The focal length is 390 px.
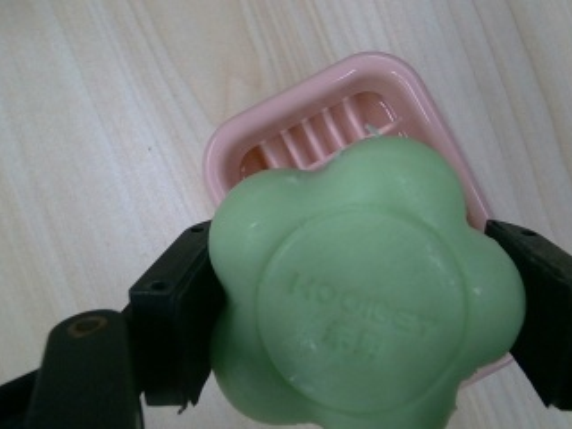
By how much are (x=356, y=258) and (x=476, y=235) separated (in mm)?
24

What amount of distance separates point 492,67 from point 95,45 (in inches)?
6.74

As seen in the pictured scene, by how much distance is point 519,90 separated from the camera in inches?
6.16

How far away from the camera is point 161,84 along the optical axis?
17.2cm

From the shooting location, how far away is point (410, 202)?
0.215ft

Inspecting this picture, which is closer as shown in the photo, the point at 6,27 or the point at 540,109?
the point at 540,109

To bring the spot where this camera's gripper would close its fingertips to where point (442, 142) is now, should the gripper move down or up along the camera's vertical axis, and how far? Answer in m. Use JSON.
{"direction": "up", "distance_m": 0.033}

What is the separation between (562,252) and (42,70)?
205mm

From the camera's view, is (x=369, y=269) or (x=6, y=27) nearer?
(x=369, y=269)

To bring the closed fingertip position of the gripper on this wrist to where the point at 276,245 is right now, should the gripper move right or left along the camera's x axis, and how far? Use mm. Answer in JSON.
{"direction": "left", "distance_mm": 20}

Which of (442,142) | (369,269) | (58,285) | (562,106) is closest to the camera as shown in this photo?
(369,269)

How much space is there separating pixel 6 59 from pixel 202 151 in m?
0.096

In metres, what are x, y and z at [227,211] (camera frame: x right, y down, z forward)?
(-0.011, 0.000, 0.074)

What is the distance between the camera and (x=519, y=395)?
15.9cm

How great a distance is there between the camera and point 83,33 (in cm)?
17.6

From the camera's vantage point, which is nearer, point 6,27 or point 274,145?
point 274,145

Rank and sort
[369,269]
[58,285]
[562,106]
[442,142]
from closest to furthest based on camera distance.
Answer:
[369,269], [442,142], [562,106], [58,285]

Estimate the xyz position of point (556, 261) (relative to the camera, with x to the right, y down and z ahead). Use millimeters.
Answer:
(53, 9, 71)

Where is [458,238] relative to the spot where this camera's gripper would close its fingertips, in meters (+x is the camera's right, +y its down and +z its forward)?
(0.013, -0.004, -0.045)

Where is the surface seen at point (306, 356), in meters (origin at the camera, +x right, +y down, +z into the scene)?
(0.004, 0.025, 0.068)

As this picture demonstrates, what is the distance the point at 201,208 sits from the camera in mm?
171

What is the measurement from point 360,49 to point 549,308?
13.0 cm

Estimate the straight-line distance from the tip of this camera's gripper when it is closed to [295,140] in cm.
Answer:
6.2

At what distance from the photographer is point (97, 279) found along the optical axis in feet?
0.577

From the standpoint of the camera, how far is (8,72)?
179 millimetres

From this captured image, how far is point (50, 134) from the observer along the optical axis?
6.98 inches

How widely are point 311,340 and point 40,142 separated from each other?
0.166m
